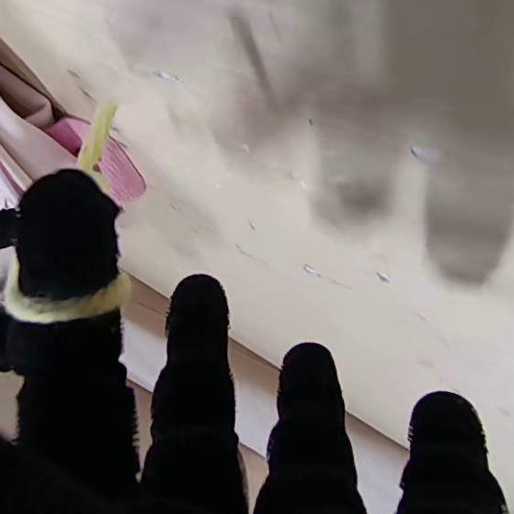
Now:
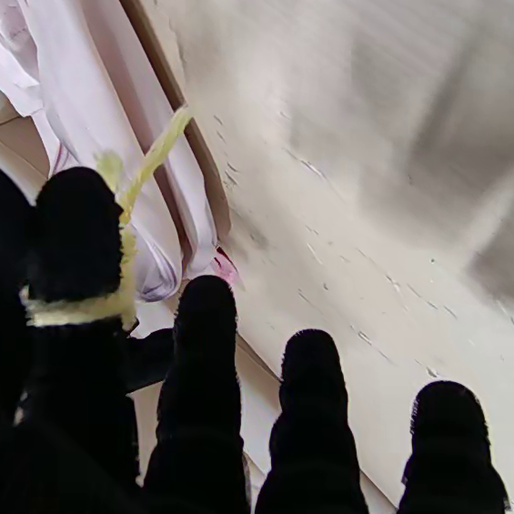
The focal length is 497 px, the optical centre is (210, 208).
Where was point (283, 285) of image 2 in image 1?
[226, 253]
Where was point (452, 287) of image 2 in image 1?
[346, 148]
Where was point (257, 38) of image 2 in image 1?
out of view
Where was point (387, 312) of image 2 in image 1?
[313, 226]
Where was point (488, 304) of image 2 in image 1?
[385, 147]
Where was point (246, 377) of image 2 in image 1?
[245, 379]
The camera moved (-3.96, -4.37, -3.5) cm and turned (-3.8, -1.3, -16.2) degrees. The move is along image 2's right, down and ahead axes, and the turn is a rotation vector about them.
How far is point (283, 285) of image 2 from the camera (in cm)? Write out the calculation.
Same point in image 1: (226, 253)
Lens distortion: small
Corrected for the turn = (226, 253) rotated by (3.8, 1.3, 16.2) degrees = (229, 225)
Disparity in y = 225 - 285 = -60 px
Pixels from centre = 225 - 208 = 17 px
Depth = (focal length * move down - pixels from centre * move ahead) / disparity = (497 * (-4.37) - 17 * (-3.5)) / (-60) = (-2171.89 - (-59.5)) / (-60) = -2112.39 / (-60) = 35.2 cm
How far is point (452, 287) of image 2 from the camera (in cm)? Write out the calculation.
Same point in image 1: (346, 148)
Lens distortion: small
Corrected for the turn = (346, 148) rotated by (3.8, 1.3, 16.2) degrees = (375, 157)
Disparity in y = 157 - 287 = -130 px
Pixels from centre = 157 - 208 = -51 px
Depth = (focal length * move down - pixels from centre * move ahead) / disparity = (497 * (-4.37) - (-51) * (-3.5)) / (-130) = (-2171.89 - 178.5) / (-130) = -2350.39 / (-130) = 18.1 cm
